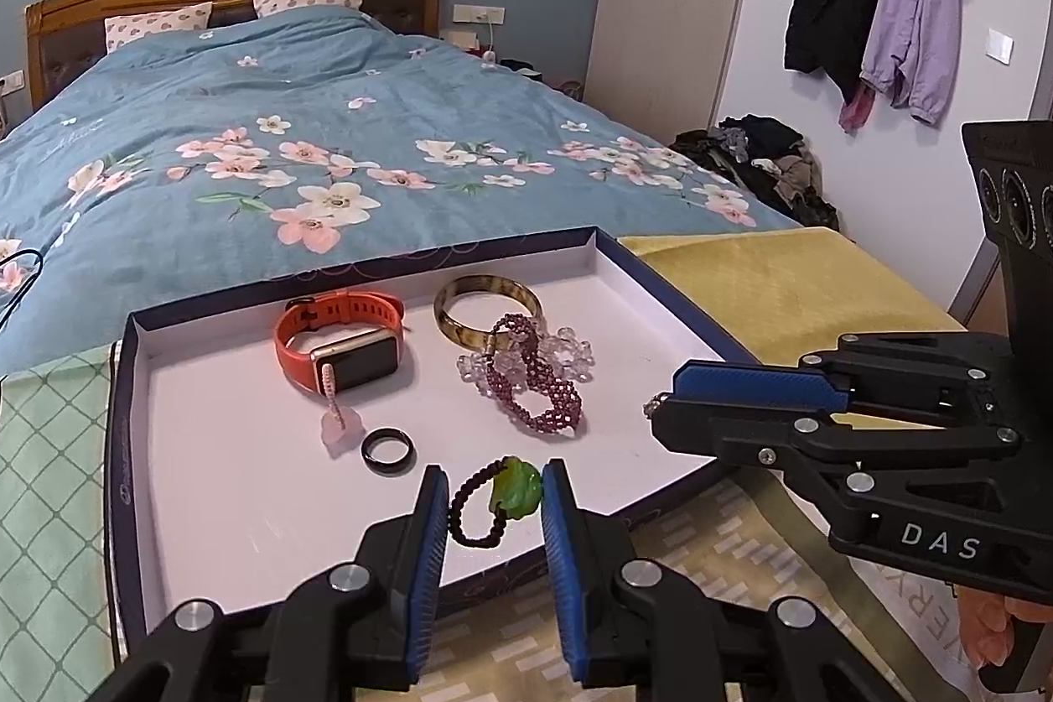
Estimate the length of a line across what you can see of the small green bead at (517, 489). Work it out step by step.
True size: about 1.4 cm
Edge pixels: (506, 514), (529, 464)
Size in pixels = sqrt((529 - 506)^2 + (514 - 464)^2) = 55 px
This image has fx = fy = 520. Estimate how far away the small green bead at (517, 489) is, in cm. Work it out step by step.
Depth = focal length * true size / size in pixels = 520 * 1.4 / 55 = 13.2 cm
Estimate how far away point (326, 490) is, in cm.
19.8
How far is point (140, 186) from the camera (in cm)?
48.8
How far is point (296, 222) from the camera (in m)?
0.48
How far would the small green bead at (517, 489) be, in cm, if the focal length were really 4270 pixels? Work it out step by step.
Depth = focal length * true size / size in pixels = 4270 * 1.4 / 55 = 108.7 cm
